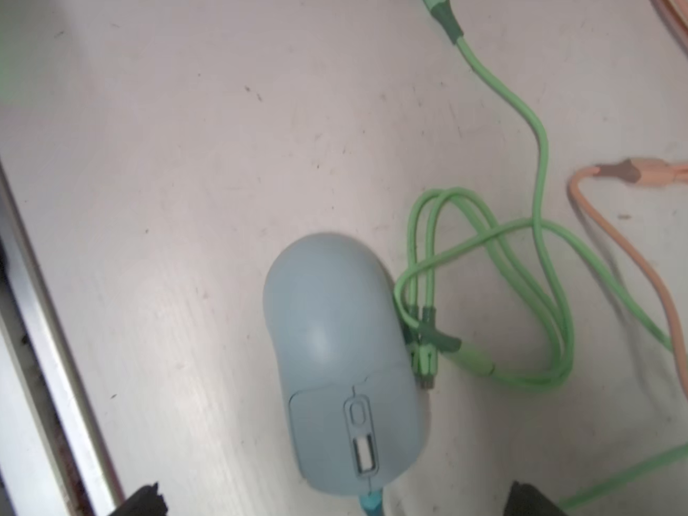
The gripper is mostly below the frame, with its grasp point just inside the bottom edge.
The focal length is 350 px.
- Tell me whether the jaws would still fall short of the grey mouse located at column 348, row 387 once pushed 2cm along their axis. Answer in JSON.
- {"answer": true}
